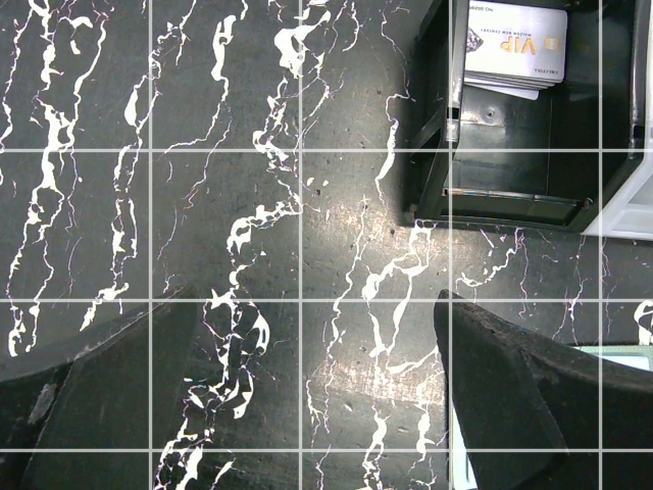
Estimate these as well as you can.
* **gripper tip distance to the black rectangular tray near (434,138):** 0.15 m
